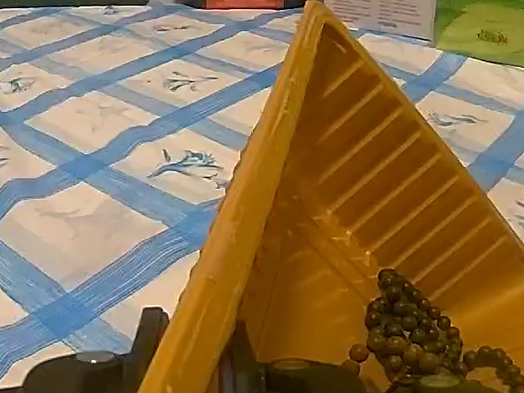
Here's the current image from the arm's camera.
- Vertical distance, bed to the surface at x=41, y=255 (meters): 0.00
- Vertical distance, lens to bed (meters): 0.26
